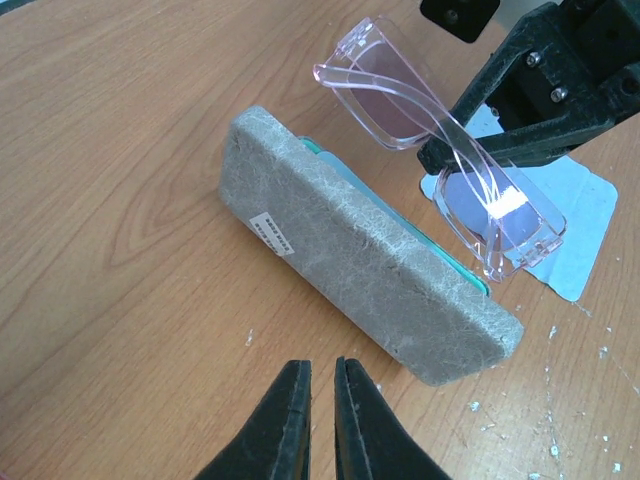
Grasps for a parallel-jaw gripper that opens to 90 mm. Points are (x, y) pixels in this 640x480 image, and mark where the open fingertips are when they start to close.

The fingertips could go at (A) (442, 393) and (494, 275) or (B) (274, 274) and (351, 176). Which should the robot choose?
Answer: B

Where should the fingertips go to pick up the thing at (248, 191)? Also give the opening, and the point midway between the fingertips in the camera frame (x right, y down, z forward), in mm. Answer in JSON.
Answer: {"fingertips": [[304, 294], [396, 216]], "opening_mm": 67, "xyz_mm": [18, 5, 193]}

